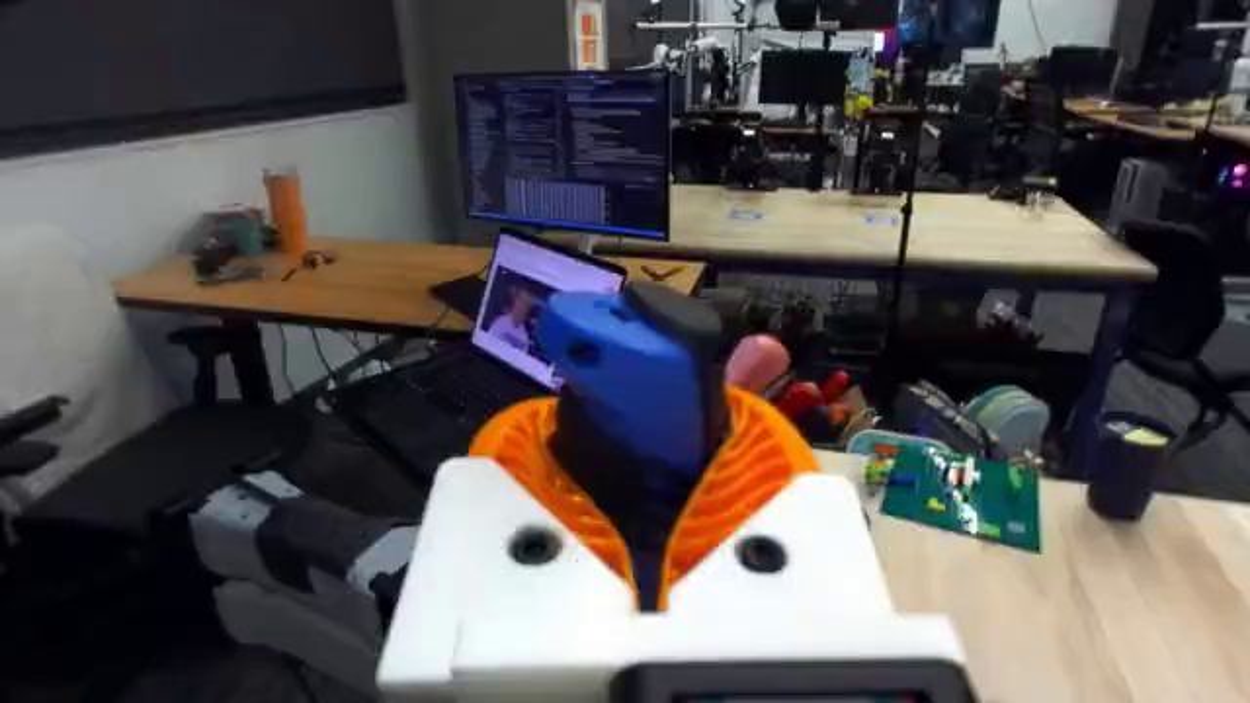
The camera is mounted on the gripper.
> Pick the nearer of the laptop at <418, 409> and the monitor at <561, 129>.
laptop
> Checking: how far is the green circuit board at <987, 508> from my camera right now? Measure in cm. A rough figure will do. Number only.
79
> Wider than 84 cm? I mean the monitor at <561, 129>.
no
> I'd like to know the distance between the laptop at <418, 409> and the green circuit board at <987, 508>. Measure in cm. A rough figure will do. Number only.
74
